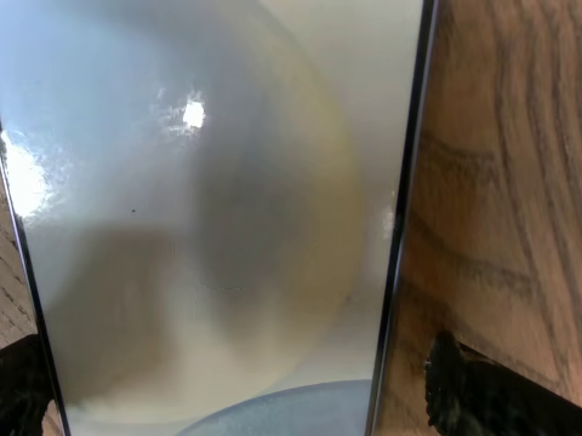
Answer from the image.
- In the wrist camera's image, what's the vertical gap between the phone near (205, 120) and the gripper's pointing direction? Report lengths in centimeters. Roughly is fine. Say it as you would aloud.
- Up six centimetres.
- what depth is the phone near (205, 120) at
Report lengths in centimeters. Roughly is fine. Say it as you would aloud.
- Seven centimetres.
